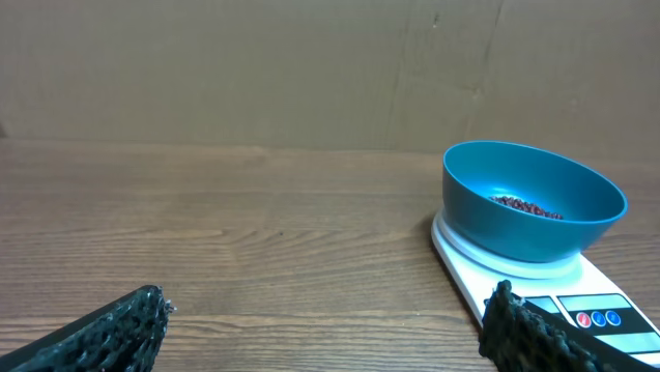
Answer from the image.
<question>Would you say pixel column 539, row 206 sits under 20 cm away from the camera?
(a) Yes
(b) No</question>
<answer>(b) No</answer>
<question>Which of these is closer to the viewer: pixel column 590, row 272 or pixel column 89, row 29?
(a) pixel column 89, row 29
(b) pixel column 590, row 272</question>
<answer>(b) pixel column 590, row 272</answer>
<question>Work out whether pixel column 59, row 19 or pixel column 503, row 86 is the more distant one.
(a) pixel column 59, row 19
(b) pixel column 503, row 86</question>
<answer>(b) pixel column 503, row 86</answer>
